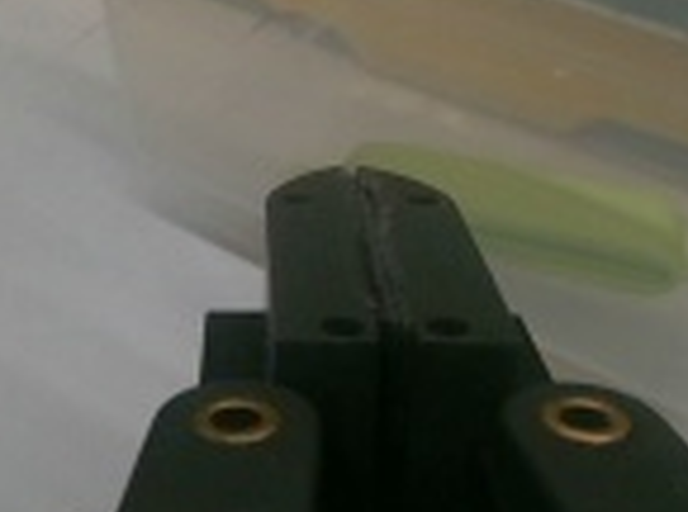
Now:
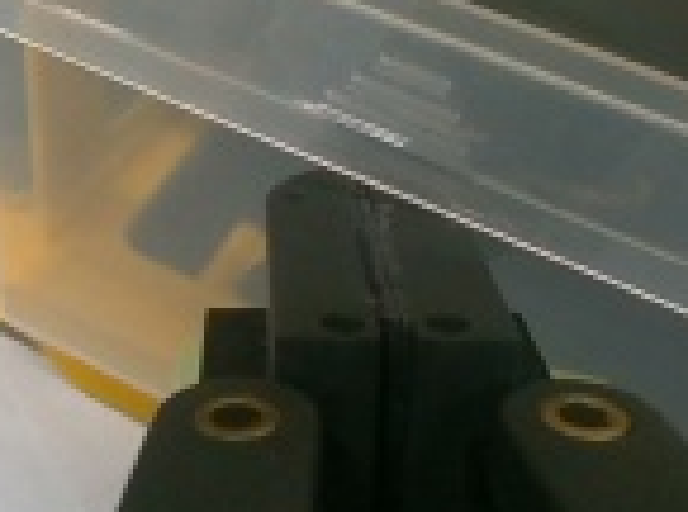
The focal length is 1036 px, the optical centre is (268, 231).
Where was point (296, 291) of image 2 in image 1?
on the gripper
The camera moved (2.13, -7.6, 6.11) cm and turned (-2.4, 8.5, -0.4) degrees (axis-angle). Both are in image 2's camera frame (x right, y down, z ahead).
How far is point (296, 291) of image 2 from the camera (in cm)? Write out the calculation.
Match in image 1: it moves with the camera, so can't triangulate
Depth by eye: about 8.6 cm
